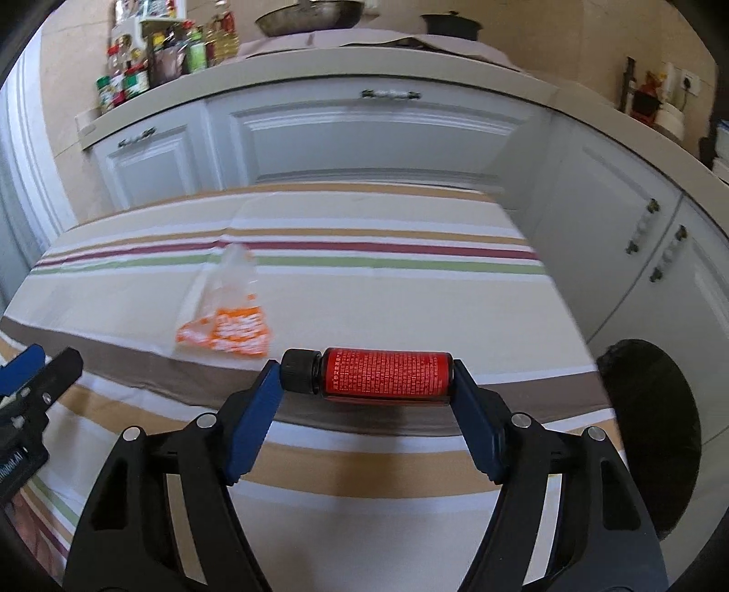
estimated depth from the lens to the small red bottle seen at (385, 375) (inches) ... 4
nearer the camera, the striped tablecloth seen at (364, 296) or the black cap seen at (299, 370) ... black cap
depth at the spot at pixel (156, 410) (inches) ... 5
